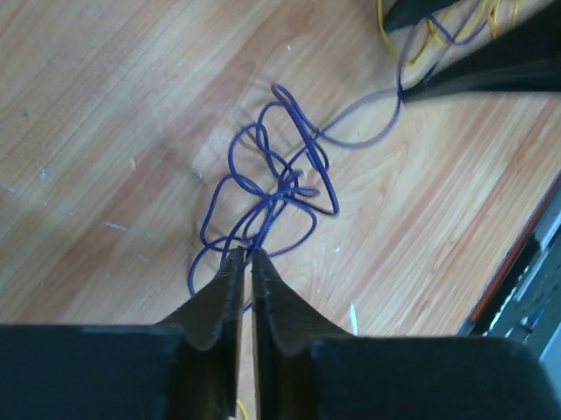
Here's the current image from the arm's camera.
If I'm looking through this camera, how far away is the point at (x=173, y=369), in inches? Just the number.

1.2

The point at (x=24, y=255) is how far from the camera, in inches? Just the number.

4.9

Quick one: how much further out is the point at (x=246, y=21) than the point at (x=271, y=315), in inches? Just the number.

2.7

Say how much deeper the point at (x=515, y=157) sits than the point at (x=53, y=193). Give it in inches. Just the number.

6.7

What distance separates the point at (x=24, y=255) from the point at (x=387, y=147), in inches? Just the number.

7.1

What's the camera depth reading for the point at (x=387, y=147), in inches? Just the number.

8.5

